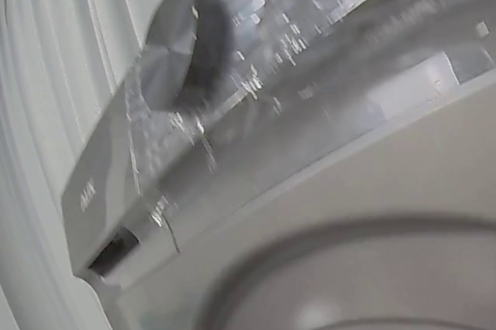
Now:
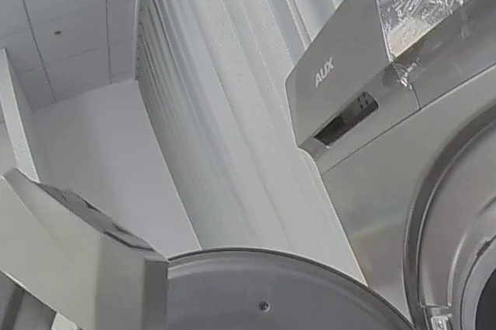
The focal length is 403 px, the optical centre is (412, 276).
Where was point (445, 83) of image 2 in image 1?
[199, 224]
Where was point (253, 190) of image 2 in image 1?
[76, 291]
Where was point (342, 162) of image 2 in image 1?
[119, 298]
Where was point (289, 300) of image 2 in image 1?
out of view
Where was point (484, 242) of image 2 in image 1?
out of view
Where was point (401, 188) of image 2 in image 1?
out of view
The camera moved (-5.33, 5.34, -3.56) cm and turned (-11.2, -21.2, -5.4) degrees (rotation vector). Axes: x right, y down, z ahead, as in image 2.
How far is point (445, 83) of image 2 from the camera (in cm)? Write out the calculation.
Same point in image 1: (199, 224)
Lens distortion: too large to triangulate
Depth ≈ 25.8 cm
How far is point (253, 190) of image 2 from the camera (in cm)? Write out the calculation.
Same point in image 1: (76, 291)
Lens distortion: too large to triangulate
Depth ≈ 205.4 cm
